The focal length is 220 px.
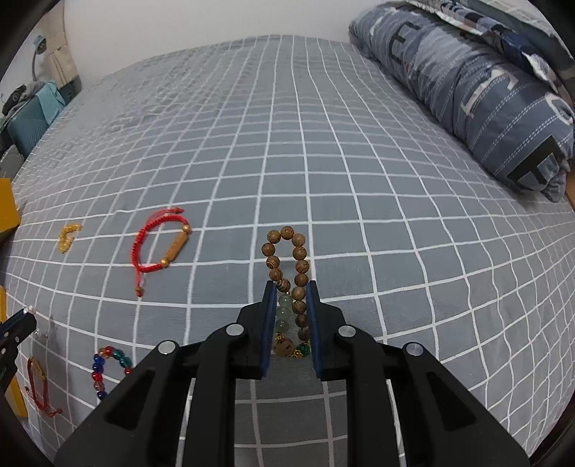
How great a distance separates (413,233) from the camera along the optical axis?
0.20m

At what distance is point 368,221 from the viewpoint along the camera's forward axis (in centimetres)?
20.7

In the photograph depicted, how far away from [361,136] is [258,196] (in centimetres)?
20.3

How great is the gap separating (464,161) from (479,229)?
197mm

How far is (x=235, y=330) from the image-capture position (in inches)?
2.82

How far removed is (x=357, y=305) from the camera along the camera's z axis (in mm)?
160

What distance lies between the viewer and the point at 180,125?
1.094 feet

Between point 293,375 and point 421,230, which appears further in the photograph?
point 421,230

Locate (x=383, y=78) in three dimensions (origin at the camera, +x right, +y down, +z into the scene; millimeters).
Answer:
(286, -491, 530)

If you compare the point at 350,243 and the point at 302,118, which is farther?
the point at 302,118

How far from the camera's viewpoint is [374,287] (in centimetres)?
16.8

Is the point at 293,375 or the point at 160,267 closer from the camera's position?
the point at 293,375

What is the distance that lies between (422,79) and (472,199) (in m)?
0.36

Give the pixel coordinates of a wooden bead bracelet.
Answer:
(288, 252)

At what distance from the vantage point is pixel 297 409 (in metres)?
0.12

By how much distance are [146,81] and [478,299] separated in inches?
39.21

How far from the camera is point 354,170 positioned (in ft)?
0.84

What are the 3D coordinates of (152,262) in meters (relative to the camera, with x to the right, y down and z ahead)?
(-0.128, 0.026, 0.171)
